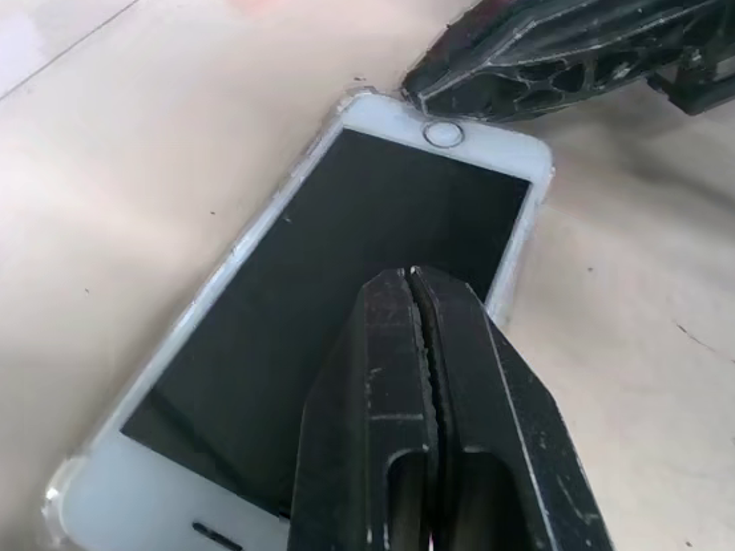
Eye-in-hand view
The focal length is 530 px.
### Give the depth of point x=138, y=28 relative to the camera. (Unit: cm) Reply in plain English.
Approximately 17.2 cm.

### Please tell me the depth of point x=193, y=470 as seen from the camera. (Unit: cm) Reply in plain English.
I'd say 9.2 cm.

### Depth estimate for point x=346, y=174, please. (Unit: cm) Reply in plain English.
13.1 cm or so.

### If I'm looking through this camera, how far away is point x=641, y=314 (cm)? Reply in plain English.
Roughly 12.1 cm from the viewpoint.

